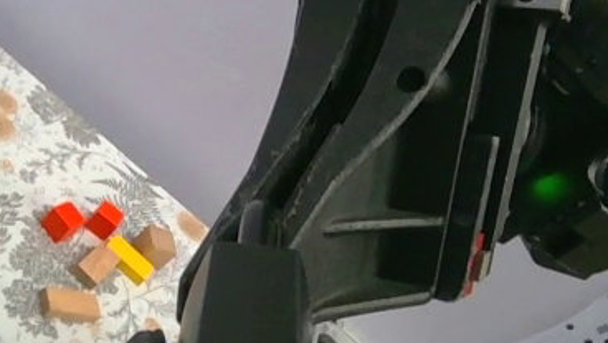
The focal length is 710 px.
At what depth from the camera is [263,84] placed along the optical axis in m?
0.782

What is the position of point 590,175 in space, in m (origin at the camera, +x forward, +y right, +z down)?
(0.304, 0.117, 0.003)

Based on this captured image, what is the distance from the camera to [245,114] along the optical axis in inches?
31.47

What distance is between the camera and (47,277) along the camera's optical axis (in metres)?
0.592

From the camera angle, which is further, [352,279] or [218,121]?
[218,121]

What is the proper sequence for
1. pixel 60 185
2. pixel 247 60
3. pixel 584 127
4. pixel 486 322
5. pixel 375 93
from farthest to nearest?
pixel 486 322
pixel 247 60
pixel 60 185
pixel 584 127
pixel 375 93

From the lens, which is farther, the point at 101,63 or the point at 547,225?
the point at 101,63

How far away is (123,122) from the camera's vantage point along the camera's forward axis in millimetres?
819

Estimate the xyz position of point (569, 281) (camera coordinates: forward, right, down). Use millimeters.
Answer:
(842, 306, 129)

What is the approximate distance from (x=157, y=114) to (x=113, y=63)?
0.074 m

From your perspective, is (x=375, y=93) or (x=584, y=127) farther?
(x=584, y=127)

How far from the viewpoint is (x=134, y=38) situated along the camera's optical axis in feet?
2.548

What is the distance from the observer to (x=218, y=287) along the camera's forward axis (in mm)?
126

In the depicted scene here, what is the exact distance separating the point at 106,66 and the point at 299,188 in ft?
2.192

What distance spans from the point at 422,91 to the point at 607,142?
147mm

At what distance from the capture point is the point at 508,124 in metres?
0.218

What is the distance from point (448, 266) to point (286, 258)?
89 millimetres

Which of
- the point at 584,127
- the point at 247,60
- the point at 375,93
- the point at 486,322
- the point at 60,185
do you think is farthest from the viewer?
the point at 486,322

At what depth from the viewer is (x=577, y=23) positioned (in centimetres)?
27.0

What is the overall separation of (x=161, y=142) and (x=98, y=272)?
0.235 metres

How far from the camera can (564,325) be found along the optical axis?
1.769 ft

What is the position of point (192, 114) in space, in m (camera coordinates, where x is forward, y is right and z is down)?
(0.806, -0.127, -0.063)
